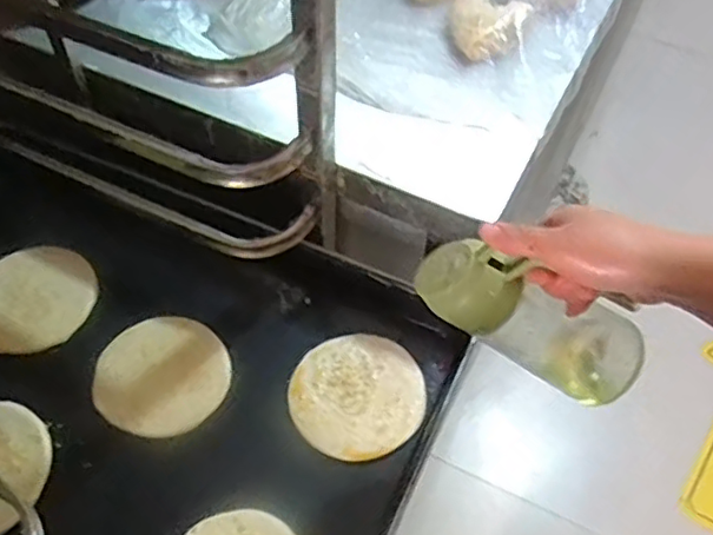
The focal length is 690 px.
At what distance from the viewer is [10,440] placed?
1.994 feet

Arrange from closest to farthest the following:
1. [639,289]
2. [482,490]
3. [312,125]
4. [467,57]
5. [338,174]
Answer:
[639,289], [312,125], [338,174], [467,57], [482,490]

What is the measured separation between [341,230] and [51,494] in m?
0.37

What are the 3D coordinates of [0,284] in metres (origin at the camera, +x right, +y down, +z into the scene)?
(-0.362, 0.017, 0.707)

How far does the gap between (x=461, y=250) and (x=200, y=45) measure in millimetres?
436

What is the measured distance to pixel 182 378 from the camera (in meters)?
0.65

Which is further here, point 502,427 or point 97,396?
point 502,427

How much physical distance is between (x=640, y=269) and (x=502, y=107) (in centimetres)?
34.0

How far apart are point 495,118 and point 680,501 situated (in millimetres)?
1005

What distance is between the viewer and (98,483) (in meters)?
0.61

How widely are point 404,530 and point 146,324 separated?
0.71m

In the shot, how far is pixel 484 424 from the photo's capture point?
1398mm

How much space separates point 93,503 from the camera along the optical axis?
597mm

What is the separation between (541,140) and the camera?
697mm

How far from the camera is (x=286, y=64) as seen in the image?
523 millimetres

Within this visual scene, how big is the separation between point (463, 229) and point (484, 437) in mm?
868

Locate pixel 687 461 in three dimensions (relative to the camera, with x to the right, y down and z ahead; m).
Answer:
(0.663, 0.388, 1.388)

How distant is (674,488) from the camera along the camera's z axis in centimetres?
135.8

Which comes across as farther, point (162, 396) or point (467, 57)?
point (467, 57)

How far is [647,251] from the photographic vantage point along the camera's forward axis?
1.360 feet

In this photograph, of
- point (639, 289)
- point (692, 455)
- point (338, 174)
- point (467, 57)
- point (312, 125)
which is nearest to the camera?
point (639, 289)

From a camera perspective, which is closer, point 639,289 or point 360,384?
point 639,289

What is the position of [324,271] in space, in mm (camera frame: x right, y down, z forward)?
(-34, 4, 743)
